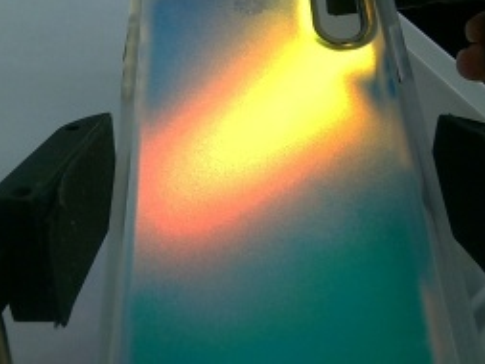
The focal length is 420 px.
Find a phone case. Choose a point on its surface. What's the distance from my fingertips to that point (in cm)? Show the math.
Where the fingertips would meet: pixel (267, 141), depth ≈ 11.2 cm
Phone case: pixel (277, 263), depth ≈ 7.6 cm
Ahead = object depth − fingertip depth = 7.6 − 11.2 = -3.6 cm
Right of the fingertips ≈ -0.1 cm
Down from the fingertips ≈ 2.2 cm
Straight-line distance = √(ahead² + right² + down²) = √((-3.6)² + (-0.1)² + 2.2²) = 4.2 cm
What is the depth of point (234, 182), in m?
0.082
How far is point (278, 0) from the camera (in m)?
0.103
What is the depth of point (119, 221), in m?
0.080
